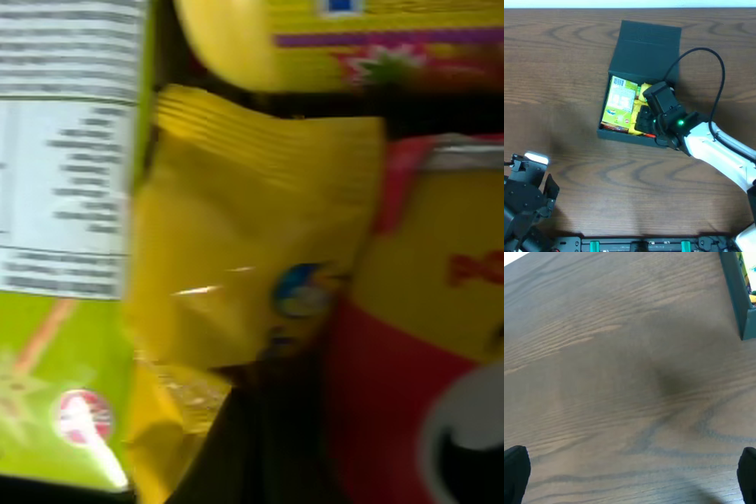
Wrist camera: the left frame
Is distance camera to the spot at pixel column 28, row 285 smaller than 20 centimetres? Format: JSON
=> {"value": true}
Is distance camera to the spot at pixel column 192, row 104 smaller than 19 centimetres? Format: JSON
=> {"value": true}
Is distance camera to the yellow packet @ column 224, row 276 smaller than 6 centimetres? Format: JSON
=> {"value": false}
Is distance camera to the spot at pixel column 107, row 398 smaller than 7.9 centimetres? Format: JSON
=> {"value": false}
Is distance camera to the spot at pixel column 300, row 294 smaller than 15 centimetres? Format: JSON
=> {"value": true}
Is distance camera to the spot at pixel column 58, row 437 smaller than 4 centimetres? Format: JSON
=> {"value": false}
